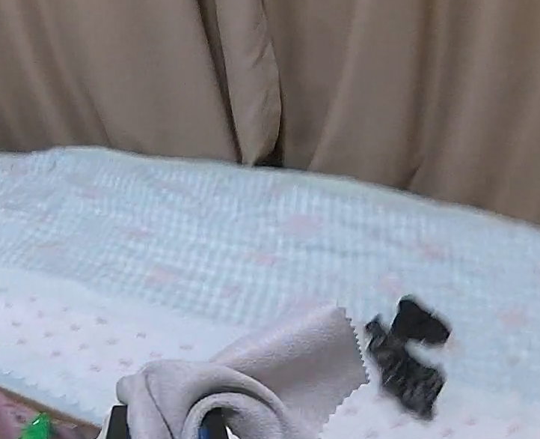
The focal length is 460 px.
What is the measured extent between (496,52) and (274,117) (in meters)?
0.44

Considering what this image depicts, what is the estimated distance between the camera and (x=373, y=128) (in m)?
0.83

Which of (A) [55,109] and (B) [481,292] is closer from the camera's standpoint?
(B) [481,292]

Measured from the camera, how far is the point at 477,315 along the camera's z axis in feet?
1.93

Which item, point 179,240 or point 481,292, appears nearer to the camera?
point 481,292

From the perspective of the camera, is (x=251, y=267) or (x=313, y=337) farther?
(x=251, y=267)

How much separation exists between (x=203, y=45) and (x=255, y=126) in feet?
0.59

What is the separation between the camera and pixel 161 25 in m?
0.79

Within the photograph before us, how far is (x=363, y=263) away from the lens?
662 millimetres

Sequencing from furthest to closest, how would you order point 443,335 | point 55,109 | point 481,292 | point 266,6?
point 55,109 > point 266,6 > point 481,292 > point 443,335

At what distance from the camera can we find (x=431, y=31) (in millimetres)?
747

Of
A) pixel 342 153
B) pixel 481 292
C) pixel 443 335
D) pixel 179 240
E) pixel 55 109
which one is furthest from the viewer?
pixel 55 109

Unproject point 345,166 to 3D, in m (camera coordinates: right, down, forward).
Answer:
(0.148, -0.103, 0.875)

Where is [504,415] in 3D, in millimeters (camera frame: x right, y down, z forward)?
(298, 212, 468)

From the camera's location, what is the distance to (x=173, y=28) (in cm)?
78.5

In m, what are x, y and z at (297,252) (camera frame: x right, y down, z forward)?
(0.040, 0.047, 0.678)

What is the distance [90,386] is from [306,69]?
676 millimetres

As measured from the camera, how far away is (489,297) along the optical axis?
61.2 centimetres

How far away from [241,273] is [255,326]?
9.7 cm

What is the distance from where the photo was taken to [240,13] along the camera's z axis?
0.73 meters

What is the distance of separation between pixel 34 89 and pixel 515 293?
1.06 metres

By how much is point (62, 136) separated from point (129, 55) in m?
0.31

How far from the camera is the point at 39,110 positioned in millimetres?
1001
